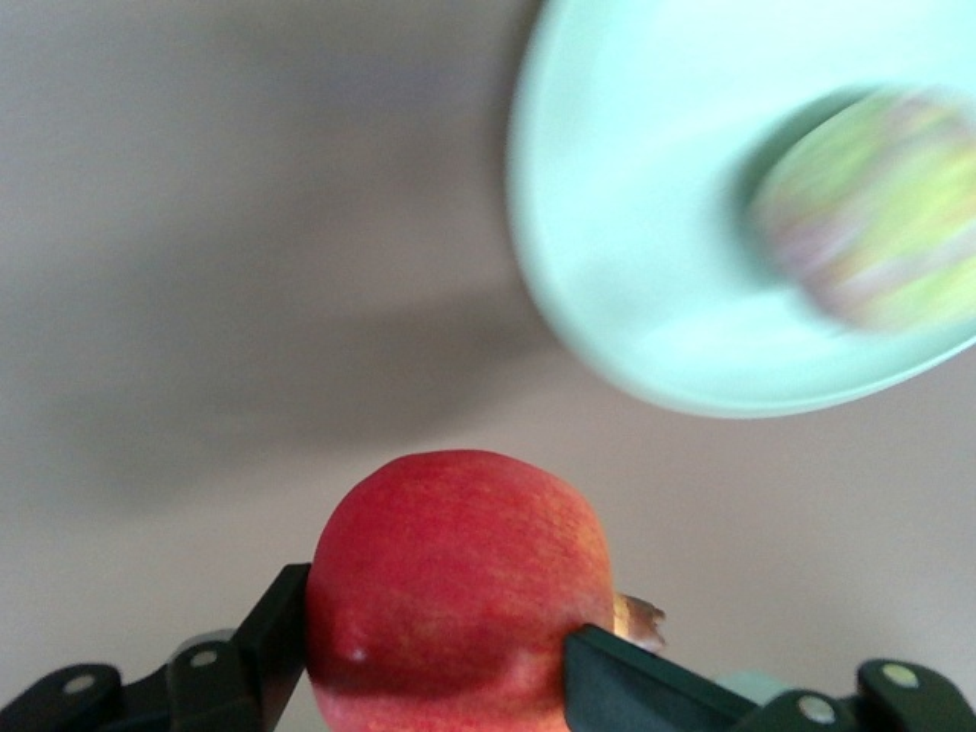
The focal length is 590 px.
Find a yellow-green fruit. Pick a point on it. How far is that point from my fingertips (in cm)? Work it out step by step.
Where the fingertips would meet: pixel (452, 583), depth ≈ 16.4 cm
Yellow-green fruit: pixel (873, 208), depth ≈ 18.1 cm
Ahead = object depth - fingertip depth = 18.1 - 16.4 = 1.7 cm
Right of the fingertips ≈ 12.9 cm
Down from the fingertips ≈ -10.9 cm
Total distance = √(ahead² + right² + down²) = √(1.7² + 12.9² + (-10.9)²) = 17.0 cm
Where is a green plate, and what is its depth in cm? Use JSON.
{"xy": [641, 229], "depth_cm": 22.7}
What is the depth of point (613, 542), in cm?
34.9
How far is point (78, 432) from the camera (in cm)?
27.3
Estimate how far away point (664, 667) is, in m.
0.10
